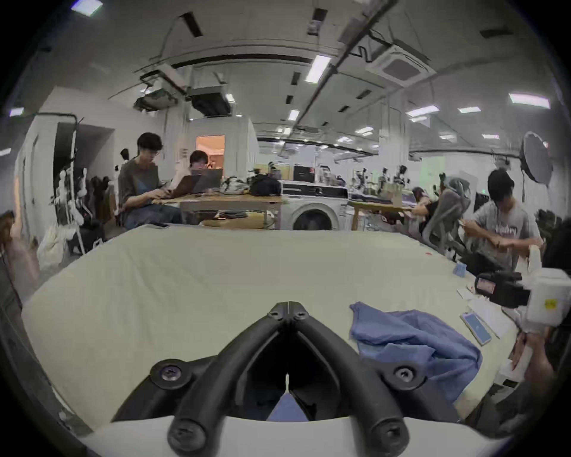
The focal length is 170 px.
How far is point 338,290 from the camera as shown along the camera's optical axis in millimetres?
492

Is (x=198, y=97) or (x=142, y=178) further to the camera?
(x=198, y=97)

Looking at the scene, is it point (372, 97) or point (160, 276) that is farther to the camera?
point (372, 97)

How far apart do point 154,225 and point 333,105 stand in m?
8.999

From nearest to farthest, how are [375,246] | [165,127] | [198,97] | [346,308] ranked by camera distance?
[346,308] → [375,246] → [198,97] → [165,127]

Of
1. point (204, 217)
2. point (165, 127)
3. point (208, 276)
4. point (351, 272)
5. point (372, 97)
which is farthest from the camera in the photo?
point (372, 97)

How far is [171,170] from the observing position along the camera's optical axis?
461.5cm

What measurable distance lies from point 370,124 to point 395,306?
8.159m

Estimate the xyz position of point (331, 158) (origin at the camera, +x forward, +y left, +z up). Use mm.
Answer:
(7604, -2233, 3432)

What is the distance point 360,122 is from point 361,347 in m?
8.746

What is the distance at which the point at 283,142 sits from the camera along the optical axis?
7.405 meters

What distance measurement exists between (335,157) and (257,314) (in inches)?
333.55

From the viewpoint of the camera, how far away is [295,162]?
7.707 meters

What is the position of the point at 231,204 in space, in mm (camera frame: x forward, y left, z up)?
(1198, 399, 180)

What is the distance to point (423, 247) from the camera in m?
0.874

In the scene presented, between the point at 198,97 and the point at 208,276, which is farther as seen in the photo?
the point at 198,97

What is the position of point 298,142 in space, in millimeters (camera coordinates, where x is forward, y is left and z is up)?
(7519, -611, 4196)

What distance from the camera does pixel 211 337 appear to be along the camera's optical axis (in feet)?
0.953

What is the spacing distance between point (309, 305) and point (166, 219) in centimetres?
139.3

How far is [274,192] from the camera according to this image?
134.0cm

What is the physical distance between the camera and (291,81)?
5.141 metres

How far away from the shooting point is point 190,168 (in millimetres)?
1594

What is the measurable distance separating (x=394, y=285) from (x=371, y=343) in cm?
29.7
